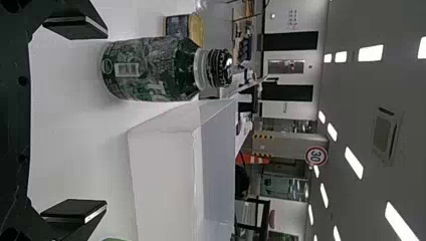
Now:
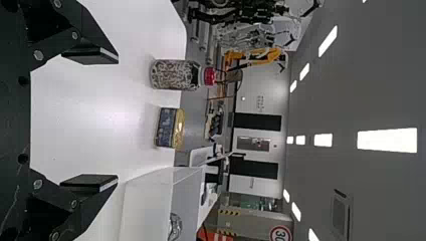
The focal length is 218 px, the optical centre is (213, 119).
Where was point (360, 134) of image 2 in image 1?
[423, 40]
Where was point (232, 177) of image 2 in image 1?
[265, 103]
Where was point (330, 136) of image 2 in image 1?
[380, 47]
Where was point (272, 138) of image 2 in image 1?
[307, 58]
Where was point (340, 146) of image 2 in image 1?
[391, 58]
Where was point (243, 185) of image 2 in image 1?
[276, 110]
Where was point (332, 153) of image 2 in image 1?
[380, 67]
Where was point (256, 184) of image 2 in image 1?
[290, 108]
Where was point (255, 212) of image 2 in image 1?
[289, 134]
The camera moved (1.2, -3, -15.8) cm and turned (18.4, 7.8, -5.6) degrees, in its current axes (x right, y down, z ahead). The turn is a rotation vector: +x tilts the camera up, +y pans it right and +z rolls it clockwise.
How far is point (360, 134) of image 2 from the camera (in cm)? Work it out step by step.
In image 1: (423, 40)
Lens distortion: small
With the camera's turn undone = (423, 40) rotated by (-18.4, -7.8, 5.6) degrees = (367, 134)
Parallax in x = 367 - 360 = 7 px, too small to triangulate
Depth by eye ≈ 338.8 cm
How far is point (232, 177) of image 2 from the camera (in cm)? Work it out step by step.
In image 1: (265, 103)
Lens distortion: small
With the camera's turn undone = (265, 103) rotated by (-18.4, -7.8, 5.6) degrees = (233, 178)
Parallax in x = 233 - 232 = 1 px, too small to triangulate
Depth by eye ≈ 1030.9 cm
